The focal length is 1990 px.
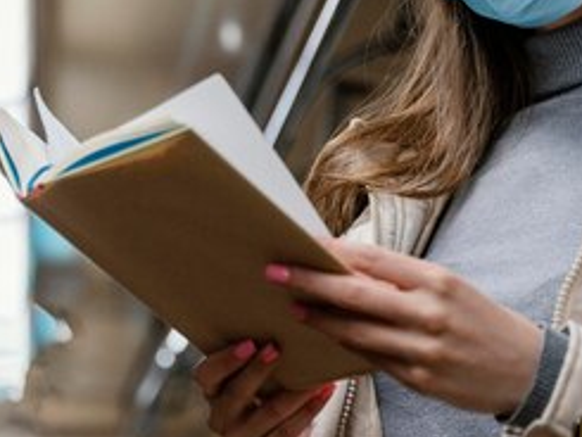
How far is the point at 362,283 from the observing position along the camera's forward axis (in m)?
1.45

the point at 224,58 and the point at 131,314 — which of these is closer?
the point at 224,58

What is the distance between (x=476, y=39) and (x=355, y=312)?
607 millimetres

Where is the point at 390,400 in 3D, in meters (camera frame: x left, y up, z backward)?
(-0.09, -0.17, -1.83)

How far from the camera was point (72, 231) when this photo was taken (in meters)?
1.62

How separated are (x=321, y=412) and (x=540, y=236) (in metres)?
0.28

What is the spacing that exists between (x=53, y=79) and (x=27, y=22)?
2.82 ft

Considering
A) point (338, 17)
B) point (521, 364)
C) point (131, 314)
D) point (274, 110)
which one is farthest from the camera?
point (131, 314)

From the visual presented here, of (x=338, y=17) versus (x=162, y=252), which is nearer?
(x=162, y=252)

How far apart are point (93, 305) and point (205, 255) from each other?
35.4ft

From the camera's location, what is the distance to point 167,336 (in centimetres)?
1175

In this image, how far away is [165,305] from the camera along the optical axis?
65.7 inches

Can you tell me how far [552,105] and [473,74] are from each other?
11 cm

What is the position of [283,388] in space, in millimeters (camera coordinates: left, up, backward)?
(6, -151, -1785)

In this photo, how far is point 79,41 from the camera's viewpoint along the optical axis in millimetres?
7167

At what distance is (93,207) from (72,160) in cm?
6

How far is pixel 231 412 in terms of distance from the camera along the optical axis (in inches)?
70.0

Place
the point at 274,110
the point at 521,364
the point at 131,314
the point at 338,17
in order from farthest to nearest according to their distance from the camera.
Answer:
the point at 131,314, the point at 274,110, the point at 338,17, the point at 521,364

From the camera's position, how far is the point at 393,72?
8.24 ft

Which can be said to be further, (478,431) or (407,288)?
(478,431)

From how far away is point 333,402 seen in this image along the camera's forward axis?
6.16 feet

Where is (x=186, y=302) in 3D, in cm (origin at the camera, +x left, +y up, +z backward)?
(9, -7, -165)

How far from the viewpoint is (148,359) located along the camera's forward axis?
1414 centimetres
